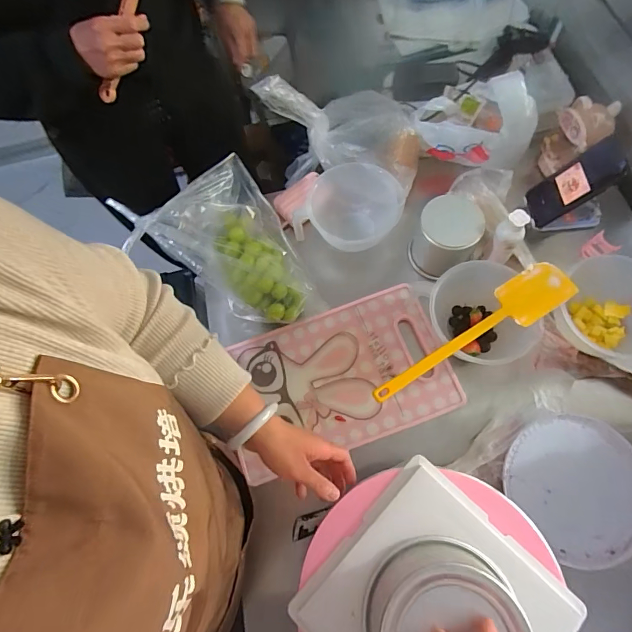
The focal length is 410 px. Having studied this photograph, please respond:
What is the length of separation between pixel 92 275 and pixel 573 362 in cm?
64.9

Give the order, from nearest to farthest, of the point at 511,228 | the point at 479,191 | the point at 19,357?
the point at 19,357
the point at 511,228
the point at 479,191

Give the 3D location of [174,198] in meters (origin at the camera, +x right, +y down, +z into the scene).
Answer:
(-0.213, -0.176, 0.617)

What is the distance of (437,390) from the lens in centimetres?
63.1

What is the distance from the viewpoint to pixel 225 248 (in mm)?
623

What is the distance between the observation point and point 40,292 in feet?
0.864

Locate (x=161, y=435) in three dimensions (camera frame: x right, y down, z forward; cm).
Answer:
(-12.8, 9.9, 34.0)

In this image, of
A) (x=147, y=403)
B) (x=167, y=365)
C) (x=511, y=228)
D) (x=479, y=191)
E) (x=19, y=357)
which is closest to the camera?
(x=19, y=357)

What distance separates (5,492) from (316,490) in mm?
302

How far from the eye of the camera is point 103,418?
295mm

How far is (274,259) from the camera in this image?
2.097 feet

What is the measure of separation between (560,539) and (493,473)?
4.51 inches

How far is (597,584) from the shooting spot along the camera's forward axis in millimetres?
648

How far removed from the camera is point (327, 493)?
46.7cm

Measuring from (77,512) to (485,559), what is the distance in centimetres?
40.1

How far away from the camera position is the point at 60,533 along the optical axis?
0.255 metres

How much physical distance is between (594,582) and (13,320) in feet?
2.803

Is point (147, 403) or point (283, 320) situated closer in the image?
point (147, 403)

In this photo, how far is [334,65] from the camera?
1525 mm

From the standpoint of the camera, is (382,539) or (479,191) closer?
(382,539)

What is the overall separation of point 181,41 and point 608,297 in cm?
93.3

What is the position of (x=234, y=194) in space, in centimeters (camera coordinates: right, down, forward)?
(-13.7, -20.6, 69.3)

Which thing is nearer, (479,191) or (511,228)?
(511,228)
